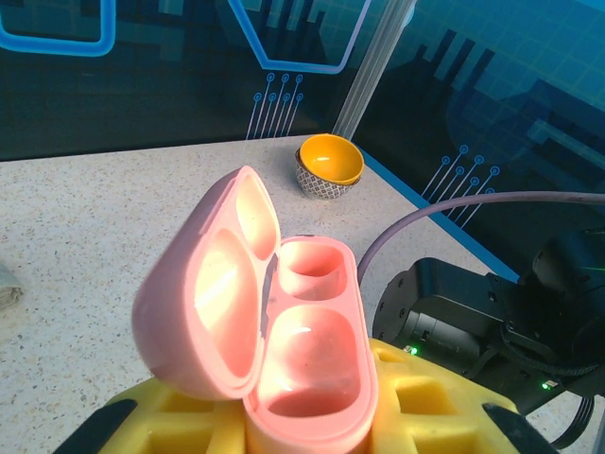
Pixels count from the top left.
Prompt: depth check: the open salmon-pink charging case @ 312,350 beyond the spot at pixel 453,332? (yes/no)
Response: no

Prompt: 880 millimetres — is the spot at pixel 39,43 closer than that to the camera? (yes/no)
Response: yes

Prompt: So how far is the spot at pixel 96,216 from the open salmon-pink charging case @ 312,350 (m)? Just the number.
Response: 0.469

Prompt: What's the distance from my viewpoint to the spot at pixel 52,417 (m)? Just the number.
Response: 0.291

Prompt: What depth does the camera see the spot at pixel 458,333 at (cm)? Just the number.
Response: 22.0

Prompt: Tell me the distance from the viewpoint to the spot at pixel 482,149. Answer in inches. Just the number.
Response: 27.8

